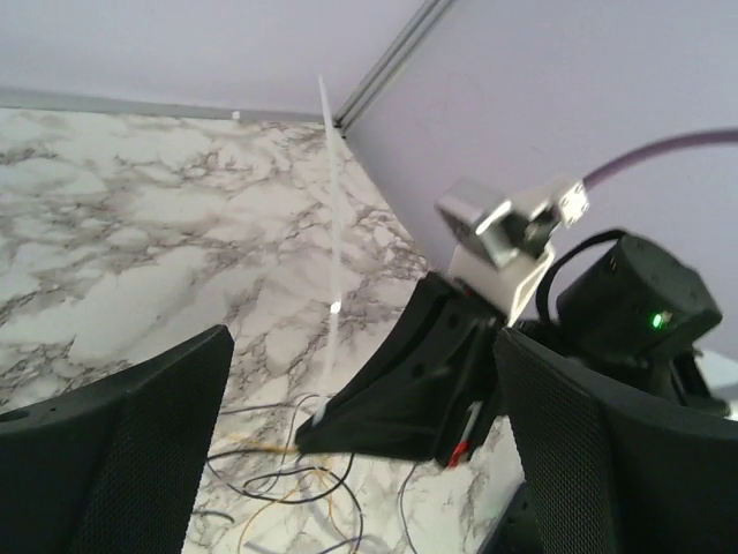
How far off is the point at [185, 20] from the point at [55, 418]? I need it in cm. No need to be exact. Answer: around 63 cm
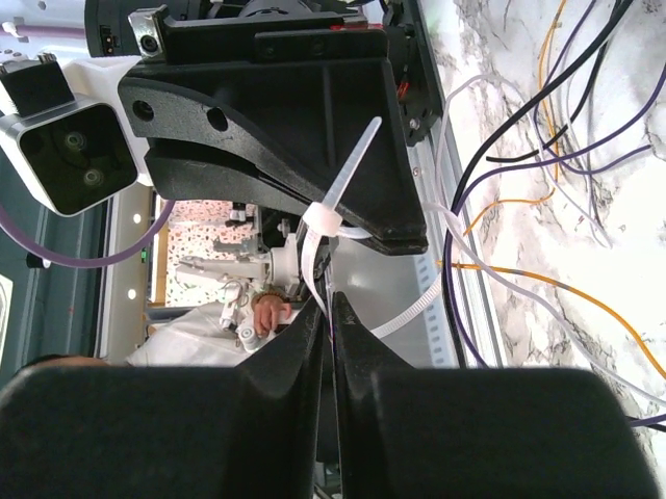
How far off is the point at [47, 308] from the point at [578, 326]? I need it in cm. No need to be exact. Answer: around 414 cm
